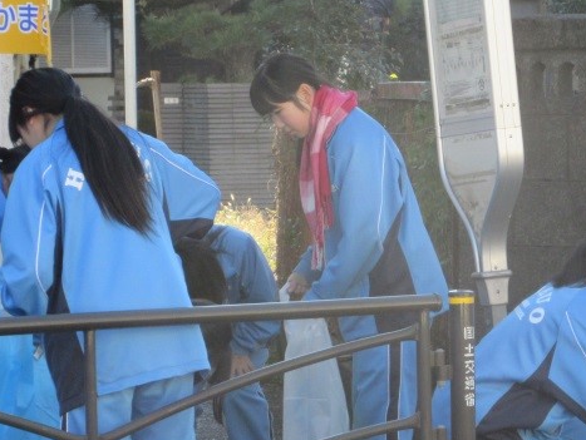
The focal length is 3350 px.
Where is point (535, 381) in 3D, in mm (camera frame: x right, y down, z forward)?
(798, 533, 11017)

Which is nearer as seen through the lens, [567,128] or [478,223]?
[478,223]

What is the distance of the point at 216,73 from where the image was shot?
50.2 m

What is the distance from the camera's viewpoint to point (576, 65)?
14.6m

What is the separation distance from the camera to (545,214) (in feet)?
48.8

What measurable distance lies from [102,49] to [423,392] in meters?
45.3

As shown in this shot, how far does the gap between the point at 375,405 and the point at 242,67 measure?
3538 cm

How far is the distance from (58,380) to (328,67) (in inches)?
1213

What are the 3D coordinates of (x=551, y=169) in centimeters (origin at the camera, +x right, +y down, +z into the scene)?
(114, -22, 1477)

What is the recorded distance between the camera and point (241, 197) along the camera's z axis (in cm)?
4288

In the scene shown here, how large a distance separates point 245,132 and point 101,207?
3368cm

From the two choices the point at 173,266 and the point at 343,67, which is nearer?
the point at 173,266

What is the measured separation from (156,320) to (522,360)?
179cm

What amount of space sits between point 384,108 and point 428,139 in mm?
1570

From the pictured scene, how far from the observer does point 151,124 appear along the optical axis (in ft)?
160

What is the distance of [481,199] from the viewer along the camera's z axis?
11.9 metres

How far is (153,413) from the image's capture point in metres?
9.86

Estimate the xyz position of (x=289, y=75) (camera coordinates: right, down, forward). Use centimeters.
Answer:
(-1, -55, 1283)

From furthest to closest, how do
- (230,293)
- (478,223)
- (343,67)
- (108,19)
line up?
(108,19) → (343,67) → (230,293) → (478,223)

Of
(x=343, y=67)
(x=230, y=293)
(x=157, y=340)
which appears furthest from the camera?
(x=343, y=67)

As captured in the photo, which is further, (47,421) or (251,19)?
(251,19)

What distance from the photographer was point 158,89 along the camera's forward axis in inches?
1576

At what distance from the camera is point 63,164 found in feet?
32.4
